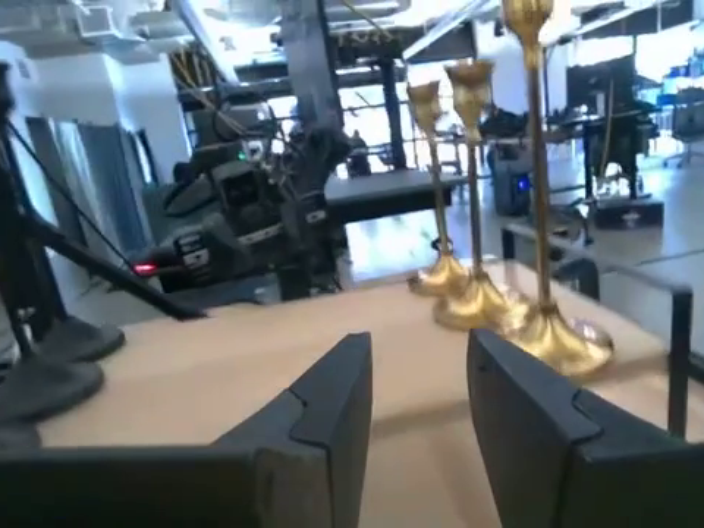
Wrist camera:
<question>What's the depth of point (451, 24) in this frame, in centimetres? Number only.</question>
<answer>393</answer>
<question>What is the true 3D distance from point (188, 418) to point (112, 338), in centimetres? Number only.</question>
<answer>15</answer>
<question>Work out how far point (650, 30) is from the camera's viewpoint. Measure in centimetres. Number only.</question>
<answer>417</answer>
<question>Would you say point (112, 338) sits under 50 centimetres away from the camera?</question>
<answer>yes</answer>
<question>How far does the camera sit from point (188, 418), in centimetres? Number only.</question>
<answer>25</answer>
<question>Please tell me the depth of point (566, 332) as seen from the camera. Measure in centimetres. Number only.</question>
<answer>24</answer>
